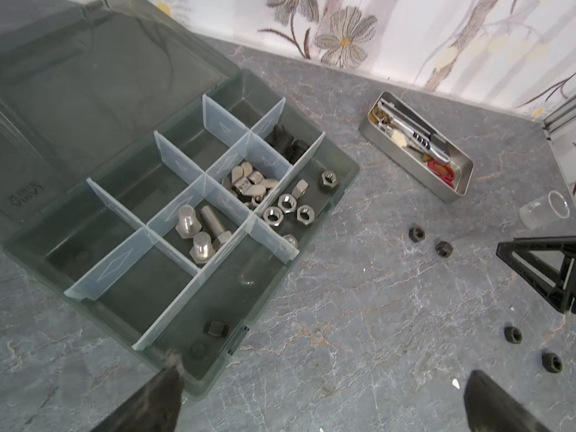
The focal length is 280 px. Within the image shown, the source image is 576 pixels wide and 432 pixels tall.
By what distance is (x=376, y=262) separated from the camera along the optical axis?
37.8cm

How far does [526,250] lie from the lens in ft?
0.889

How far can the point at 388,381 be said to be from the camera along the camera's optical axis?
1.069 ft

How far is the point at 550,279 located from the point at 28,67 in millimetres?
606

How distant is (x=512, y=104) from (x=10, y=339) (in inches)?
36.18

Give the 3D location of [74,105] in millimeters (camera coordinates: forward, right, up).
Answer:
(356, -238, 117)

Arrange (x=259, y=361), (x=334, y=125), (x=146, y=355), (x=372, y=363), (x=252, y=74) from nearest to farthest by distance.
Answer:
(x=146, y=355)
(x=259, y=361)
(x=372, y=363)
(x=252, y=74)
(x=334, y=125)

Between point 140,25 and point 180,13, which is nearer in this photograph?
point 140,25

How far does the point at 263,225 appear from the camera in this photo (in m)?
0.301

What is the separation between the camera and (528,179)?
0.530 meters

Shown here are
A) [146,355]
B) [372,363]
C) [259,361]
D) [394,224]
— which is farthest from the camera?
[394,224]

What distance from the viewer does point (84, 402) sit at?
0.266 m

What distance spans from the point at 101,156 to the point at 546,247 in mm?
479

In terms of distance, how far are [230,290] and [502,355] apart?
0.393 metres

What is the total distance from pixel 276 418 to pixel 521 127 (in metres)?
0.728

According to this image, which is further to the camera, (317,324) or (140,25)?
(140,25)

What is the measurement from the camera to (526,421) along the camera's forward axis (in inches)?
2.46

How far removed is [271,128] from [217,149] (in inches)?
3.03

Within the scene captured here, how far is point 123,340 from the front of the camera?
0.815 feet

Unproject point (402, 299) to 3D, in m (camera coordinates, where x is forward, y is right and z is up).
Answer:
(0.368, 0.158, -0.106)

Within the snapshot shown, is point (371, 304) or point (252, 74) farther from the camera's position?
point (252, 74)

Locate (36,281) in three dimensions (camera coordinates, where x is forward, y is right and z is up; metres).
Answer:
(0.291, -0.228, -0.057)

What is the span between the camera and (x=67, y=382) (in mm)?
269
